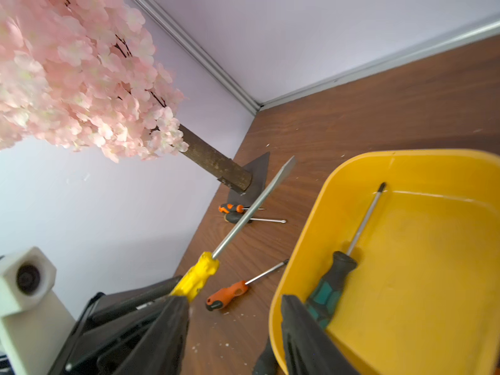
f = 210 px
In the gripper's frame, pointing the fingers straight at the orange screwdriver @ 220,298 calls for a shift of 0.011 m left and 0.267 m down.
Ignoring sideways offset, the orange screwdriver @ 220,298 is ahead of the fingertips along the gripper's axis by 0.209 m.
